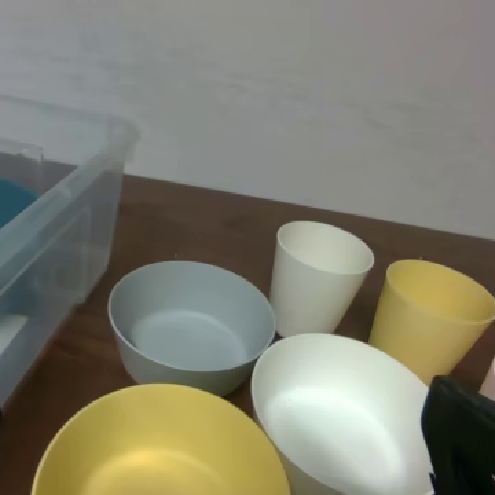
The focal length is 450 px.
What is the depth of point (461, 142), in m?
0.554
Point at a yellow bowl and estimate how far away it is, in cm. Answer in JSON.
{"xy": [160, 440], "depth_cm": 26.2}
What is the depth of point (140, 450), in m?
0.260
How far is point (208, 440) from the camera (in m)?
0.257
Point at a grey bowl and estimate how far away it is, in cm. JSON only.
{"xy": [190, 314], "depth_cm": 38.0}
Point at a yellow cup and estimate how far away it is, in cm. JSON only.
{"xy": [425, 286], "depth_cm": 35.4}
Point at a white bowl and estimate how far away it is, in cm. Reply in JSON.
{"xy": [340, 398], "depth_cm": 31.9}
